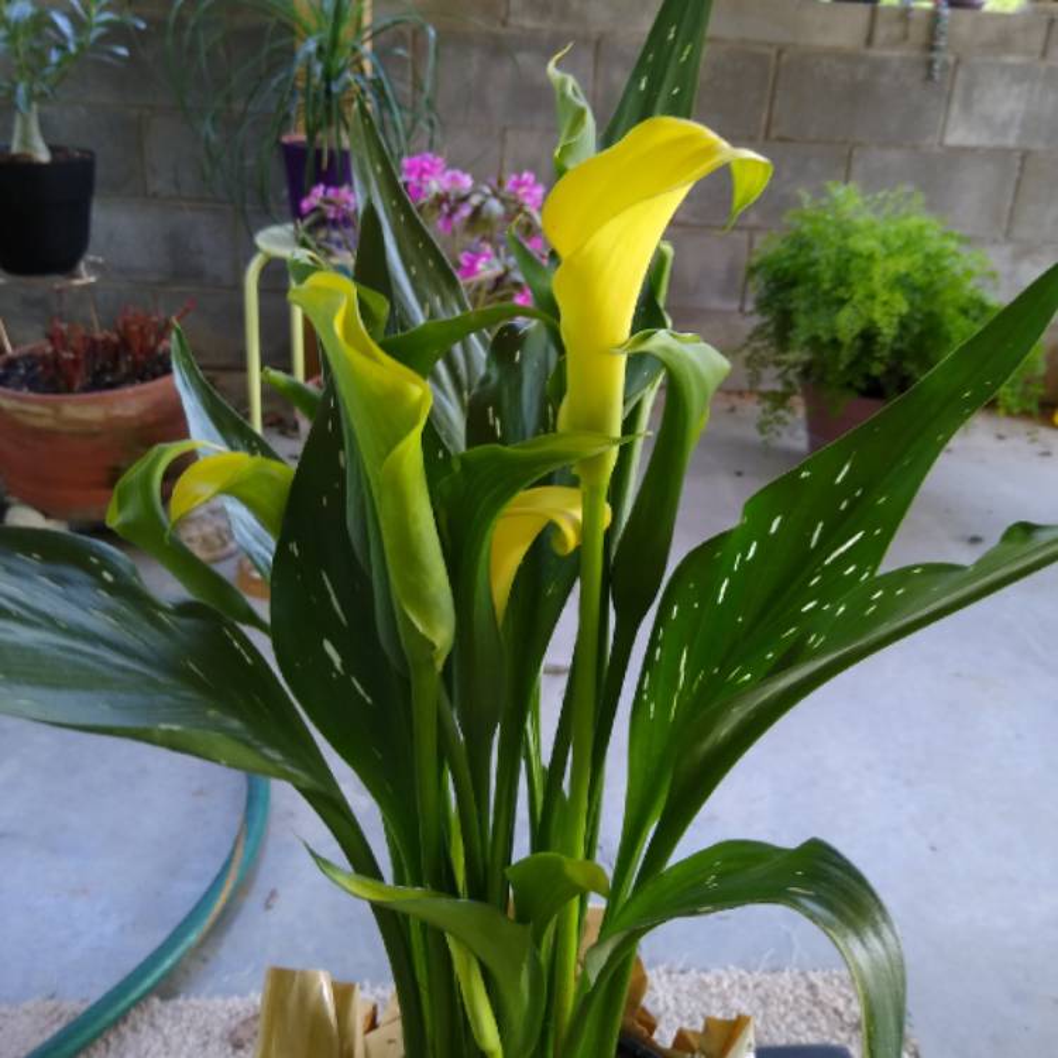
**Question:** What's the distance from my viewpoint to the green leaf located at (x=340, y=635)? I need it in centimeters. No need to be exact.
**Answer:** 92 cm

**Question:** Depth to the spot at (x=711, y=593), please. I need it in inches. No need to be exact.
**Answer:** 36 in

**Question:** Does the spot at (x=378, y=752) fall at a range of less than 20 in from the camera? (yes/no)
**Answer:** No

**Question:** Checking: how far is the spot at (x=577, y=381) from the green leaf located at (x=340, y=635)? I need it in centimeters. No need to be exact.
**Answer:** 19 cm

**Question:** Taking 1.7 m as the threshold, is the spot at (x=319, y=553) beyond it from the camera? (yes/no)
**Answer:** No

